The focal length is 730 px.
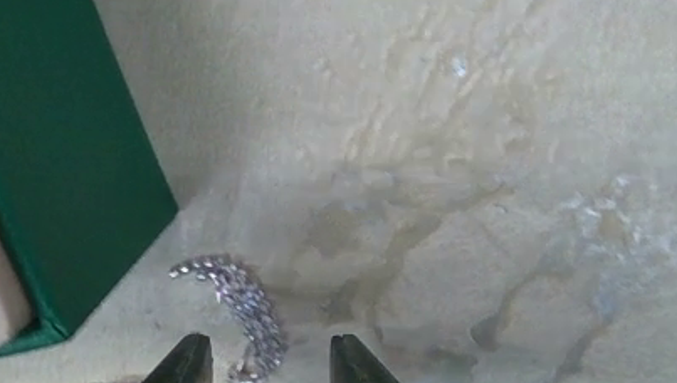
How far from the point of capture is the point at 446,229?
15.5cm

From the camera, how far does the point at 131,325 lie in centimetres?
16.8

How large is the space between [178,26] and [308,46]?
0.026m

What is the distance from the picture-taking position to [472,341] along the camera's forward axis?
6.37 inches

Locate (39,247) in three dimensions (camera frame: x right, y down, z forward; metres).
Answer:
(-0.044, 0.008, 0.103)

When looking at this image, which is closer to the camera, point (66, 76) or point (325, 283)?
point (66, 76)

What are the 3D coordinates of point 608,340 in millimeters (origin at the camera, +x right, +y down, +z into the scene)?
(58, 32, 159)

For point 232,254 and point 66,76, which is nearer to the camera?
point 66,76

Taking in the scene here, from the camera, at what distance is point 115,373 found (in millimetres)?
172

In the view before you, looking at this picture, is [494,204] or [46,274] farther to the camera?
[494,204]

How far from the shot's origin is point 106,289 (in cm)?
11.8

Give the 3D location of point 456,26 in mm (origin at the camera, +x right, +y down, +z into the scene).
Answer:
(22, -30, 143)

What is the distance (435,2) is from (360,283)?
59 mm

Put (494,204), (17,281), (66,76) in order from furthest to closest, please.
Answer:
(494,204), (66,76), (17,281)

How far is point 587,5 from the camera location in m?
0.140

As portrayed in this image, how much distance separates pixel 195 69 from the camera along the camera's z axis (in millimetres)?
149

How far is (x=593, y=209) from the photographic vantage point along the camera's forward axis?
0.151m

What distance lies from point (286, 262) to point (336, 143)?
2.9 cm

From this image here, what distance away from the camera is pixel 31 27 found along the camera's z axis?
0.390ft

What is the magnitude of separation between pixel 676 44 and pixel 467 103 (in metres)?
0.038

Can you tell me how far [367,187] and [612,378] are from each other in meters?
0.069

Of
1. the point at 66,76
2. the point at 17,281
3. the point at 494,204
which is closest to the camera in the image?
the point at 17,281

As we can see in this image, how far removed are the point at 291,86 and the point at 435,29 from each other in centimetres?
3.0
